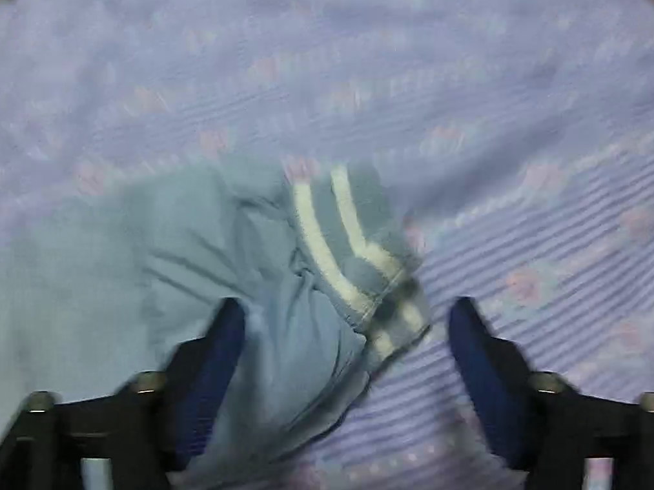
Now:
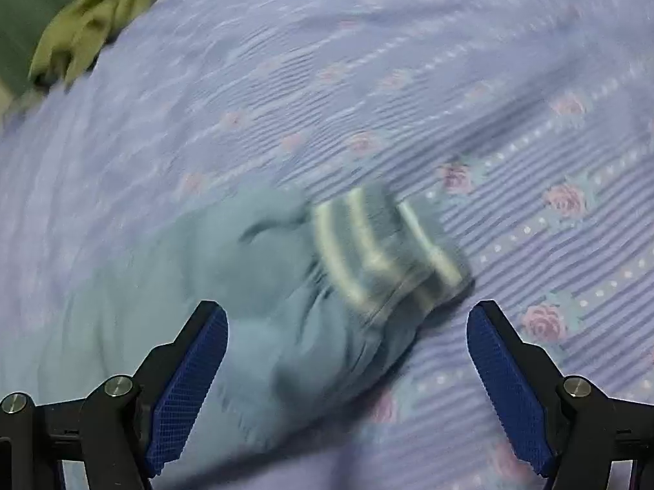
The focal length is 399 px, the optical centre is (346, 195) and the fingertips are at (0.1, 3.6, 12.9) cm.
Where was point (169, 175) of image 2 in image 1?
[64, 154]
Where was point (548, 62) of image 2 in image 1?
[524, 115]
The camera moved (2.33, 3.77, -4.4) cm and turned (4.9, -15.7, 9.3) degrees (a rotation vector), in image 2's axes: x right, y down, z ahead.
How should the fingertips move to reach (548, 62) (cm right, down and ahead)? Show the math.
Same point in image 1: (524, 115)
Lens distortion: too large to triangulate
Depth by eye ≈ 24.3 cm
Right of the camera ≈ 14.1 cm
Down from the camera ≈ -9.3 cm
Offset = (right, down, depth) - fingertips = (14.1, -9.3, 24.3) - (0.1, 3.6, 12.9) = (14.0, -12.9, 11.4) cm
Is that point where the fingertips would close? no
